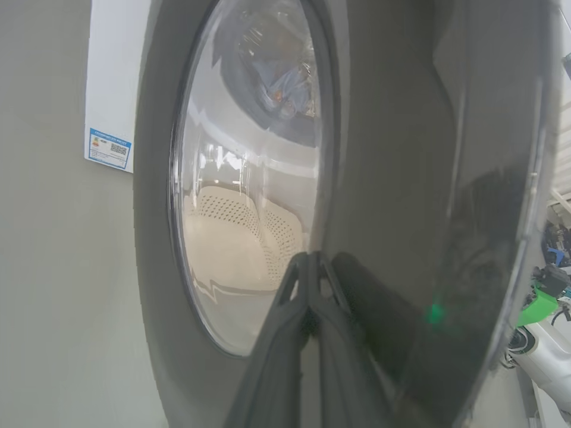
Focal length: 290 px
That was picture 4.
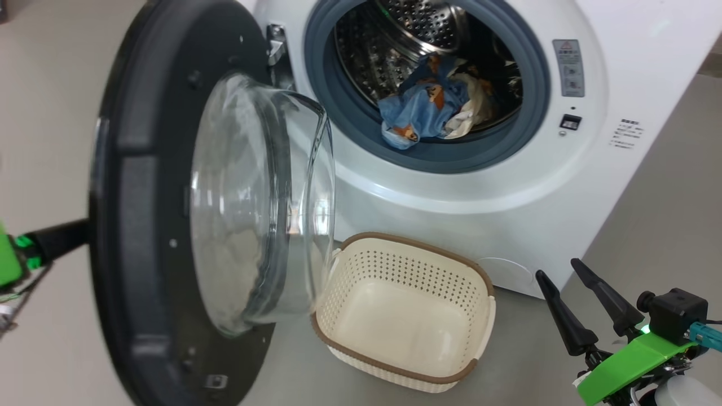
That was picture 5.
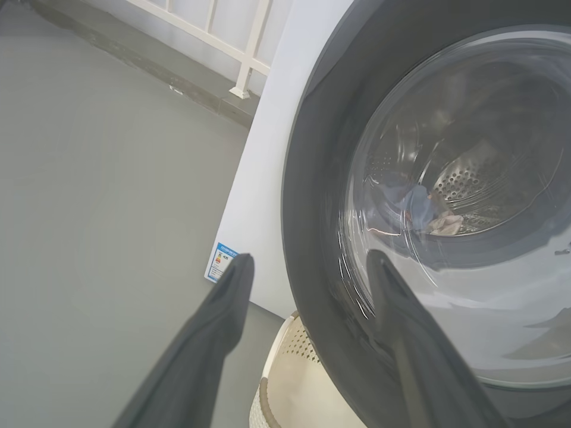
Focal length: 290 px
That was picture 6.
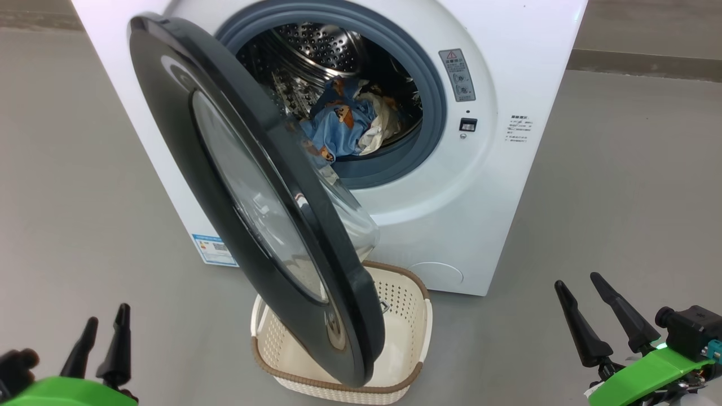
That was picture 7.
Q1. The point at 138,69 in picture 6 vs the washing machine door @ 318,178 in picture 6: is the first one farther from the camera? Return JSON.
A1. {"result": true}

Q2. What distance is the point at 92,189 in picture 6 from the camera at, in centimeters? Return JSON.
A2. {"result_cm": 70.2}

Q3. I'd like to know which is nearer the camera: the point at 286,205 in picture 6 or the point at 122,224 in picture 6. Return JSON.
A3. {"result": "point at 286,205 in picture 6"}

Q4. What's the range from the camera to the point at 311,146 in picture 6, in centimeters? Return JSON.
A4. {"result_cm": 36.7}

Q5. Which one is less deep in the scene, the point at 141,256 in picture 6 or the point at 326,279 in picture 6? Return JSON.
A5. {"result": "point at 326,279 in picture 6"}

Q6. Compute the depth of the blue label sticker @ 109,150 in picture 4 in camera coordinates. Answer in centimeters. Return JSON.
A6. {"result_cm": 57.6}

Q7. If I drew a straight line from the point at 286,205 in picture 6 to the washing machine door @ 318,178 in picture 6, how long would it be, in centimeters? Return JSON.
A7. {"result_cm": 6.6}

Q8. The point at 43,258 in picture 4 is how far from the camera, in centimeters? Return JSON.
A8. {"result_cm": 54.0}

